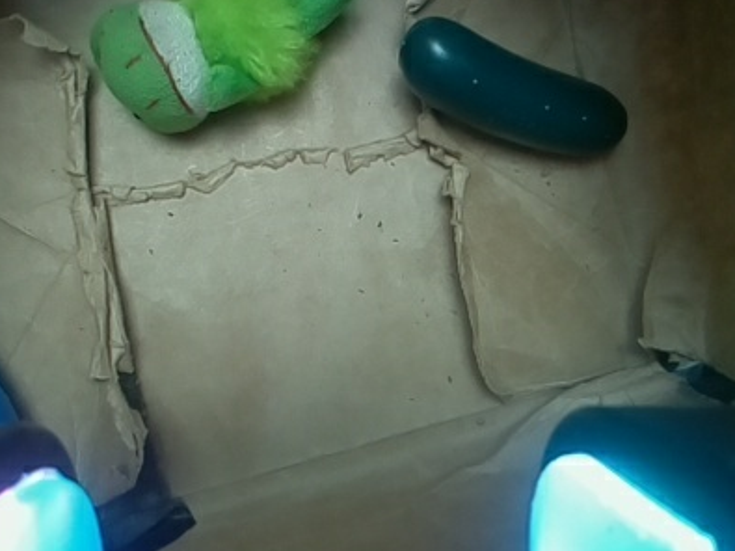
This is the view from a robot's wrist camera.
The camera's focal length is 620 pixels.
Q1. So how far away from us is the fuzzy lime-green plush toy in this picture in inches?
A1. 6.1

Q2. Planning a pinch grasp: is the plastic pickle narrower than the 0.36 inches finger gap?
A2. no

Q3. Please tell me the depth of the plastic pickle as seen from the camera. Give it in inches.
A3. 6.5

